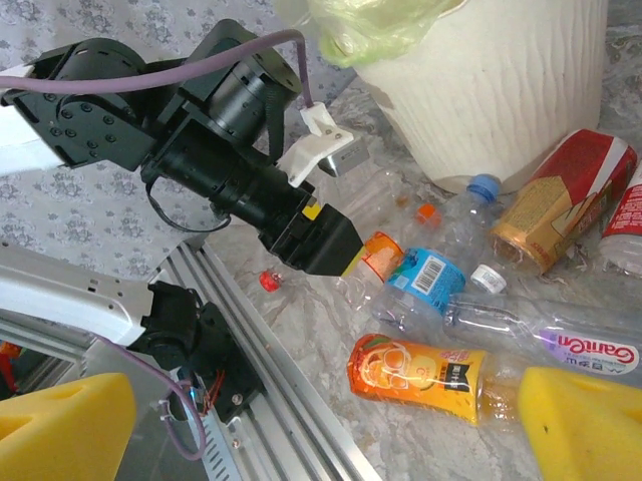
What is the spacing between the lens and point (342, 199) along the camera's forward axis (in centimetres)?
60.6

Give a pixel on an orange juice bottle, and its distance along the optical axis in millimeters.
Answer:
(421, 366), 343 millimeters

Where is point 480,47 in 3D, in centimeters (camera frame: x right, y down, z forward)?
(12.3, -15.0, 30.1)

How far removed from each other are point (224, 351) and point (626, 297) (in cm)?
45.7

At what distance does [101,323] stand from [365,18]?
0.391 metres

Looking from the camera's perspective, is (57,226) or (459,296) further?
(57,226)

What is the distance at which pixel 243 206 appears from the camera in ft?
1.058

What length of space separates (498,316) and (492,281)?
0.033m

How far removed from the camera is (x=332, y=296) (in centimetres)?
51.7

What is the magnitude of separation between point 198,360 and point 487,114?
0.440m

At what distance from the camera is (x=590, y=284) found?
361 mm

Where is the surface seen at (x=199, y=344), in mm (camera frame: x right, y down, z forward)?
(-159, 133, 503)

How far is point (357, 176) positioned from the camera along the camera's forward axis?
2.028 ft

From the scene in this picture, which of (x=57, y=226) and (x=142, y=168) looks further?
(x=57, y=226)

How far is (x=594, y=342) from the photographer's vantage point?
291mm

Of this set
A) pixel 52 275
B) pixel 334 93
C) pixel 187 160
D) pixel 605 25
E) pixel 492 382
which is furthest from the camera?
pixel 334 93

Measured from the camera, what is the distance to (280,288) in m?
0.578

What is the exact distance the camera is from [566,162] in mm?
367
